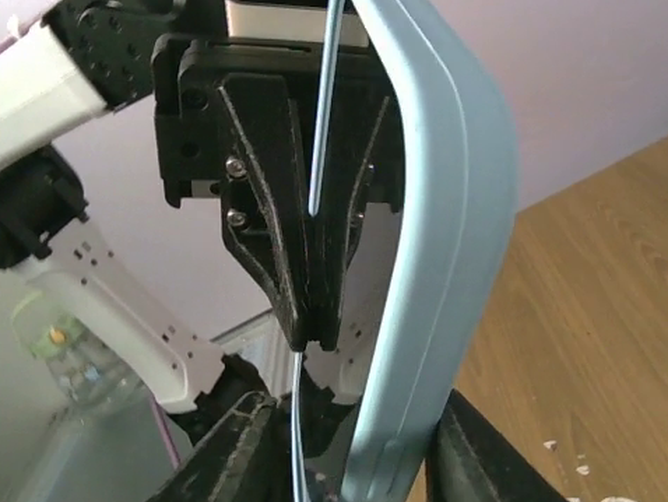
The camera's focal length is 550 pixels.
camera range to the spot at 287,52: 0.17 m.
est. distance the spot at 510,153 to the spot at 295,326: 0.08 m.
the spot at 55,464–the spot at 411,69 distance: 1.01 m.
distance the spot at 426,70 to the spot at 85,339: 0.94 m.
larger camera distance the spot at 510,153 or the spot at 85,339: The spot at 85,339.
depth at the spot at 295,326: 0.13 m.
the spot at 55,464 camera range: 0.89 m.
